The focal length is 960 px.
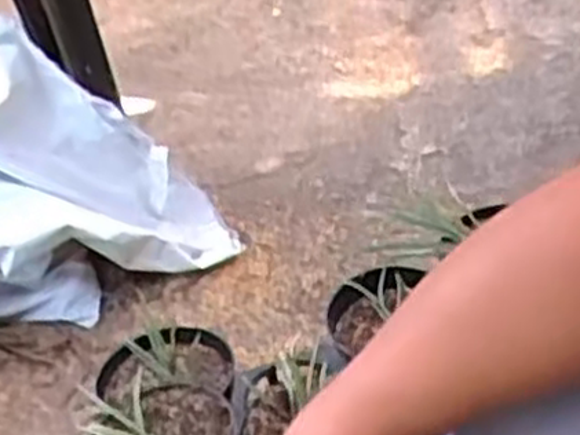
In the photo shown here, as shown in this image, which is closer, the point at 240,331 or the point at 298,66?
the point at 240,331

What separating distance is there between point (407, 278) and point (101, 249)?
37.7 centimetres

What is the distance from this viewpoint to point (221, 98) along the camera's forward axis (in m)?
1.46

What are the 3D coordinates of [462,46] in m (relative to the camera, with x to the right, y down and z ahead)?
(0.257, -0.254, 1.438)

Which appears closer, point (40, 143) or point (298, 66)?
point (40, 143)

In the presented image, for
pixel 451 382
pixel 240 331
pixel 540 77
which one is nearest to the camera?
pixel 451 382

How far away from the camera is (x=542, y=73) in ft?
4.30

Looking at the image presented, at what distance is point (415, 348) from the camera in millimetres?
374

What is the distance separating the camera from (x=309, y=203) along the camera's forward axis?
1.22 m

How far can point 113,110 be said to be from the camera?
1.06m

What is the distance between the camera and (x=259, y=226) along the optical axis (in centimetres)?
119.4

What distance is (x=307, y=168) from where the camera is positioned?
1269mm

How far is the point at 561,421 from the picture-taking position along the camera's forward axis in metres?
0.38

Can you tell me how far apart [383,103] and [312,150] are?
14.5 cm

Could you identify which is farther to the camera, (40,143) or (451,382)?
(40,143)

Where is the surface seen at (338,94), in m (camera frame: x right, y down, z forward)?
(0.071, -0.175, 1.402)

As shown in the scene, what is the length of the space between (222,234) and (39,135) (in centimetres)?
22.5

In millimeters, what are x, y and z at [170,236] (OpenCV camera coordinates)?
(-135, 23, 1126)

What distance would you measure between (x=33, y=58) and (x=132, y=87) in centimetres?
45.3

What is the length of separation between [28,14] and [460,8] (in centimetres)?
70.8

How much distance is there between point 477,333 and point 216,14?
4.550 ft

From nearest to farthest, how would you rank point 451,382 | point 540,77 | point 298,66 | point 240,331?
point 451,382
point 240,331
point 540,77
point 298,66

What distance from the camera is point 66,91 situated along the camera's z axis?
1051mm
